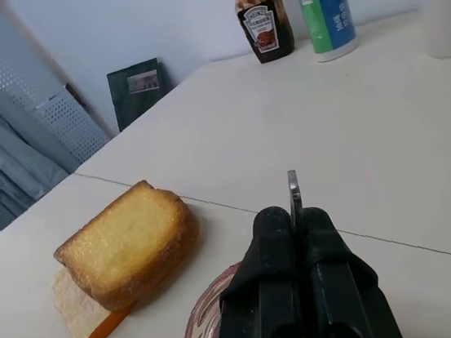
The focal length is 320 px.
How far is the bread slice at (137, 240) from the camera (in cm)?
25.0
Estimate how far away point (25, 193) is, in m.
1.226
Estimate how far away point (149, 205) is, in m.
0.303
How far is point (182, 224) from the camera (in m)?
0.260
